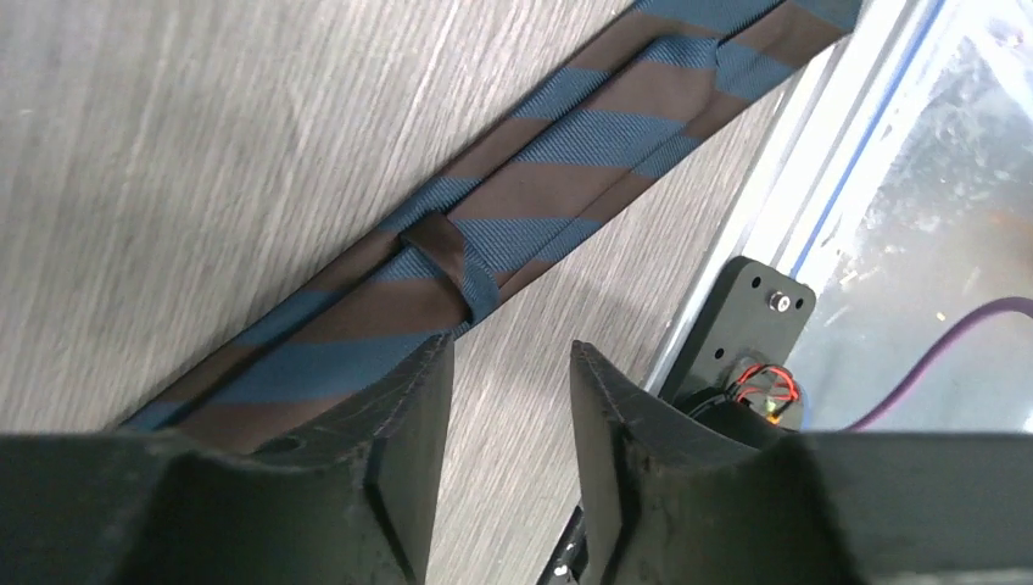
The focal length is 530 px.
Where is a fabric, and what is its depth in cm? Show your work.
Location: (686, 57)
Endpoints: (453, 161), (541, 273)
Apparent size = sqrt((541 - 453)^2 + (273 - 161)^2) = 142 px
Actual size ≈ 5.7 cm
Distance = focal length * actual size / apparent size = 530 * 5.7 / 142 = 21.3 cm
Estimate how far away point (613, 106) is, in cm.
19.7
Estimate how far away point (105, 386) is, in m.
0.166
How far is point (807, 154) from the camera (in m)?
0.263
